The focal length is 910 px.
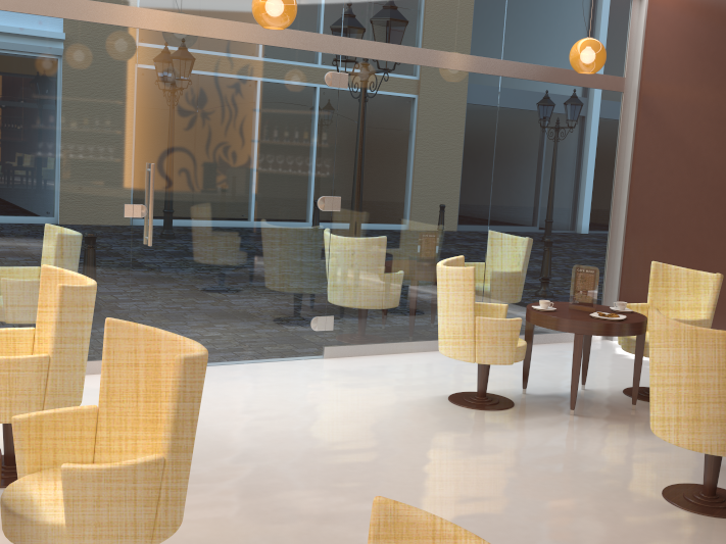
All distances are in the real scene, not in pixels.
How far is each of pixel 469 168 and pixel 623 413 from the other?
2697mm

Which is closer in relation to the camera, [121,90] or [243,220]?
[121,90]

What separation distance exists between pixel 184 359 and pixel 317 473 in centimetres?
208

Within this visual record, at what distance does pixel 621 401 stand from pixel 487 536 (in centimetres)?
295

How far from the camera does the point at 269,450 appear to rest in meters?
5.21

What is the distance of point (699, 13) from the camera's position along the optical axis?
8233mm

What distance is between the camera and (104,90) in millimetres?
6408

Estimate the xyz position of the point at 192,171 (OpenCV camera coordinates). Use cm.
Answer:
(-128, -75, 681)

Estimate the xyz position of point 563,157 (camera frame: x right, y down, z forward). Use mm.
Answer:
(1915, -1094, 8613)

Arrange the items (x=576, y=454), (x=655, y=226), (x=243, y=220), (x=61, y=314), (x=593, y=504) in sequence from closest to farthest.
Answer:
1. (x=61, y=314)
2. (x=593, y=504)
3. (x=576, y=454)
4. (x=243, y=220)
5. (x=655, y=226)

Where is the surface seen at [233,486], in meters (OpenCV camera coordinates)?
(-0.66, 1.09, 4.62)

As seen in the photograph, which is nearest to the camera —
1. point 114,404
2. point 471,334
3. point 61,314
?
point 114,404

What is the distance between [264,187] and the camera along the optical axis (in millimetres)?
7123

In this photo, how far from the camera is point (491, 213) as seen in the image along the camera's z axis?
8.28 metres

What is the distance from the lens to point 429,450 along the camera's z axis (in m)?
5.37

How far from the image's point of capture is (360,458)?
516 cm

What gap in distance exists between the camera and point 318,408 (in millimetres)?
6112

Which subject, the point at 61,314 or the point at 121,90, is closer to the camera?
the point at 61,314

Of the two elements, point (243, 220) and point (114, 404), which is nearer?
point (114, 404)

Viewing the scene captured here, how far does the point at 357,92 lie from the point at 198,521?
4.22 meters

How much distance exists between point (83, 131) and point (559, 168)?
14.5 feet

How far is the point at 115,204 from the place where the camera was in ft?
21.5

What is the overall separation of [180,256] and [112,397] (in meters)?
3.40
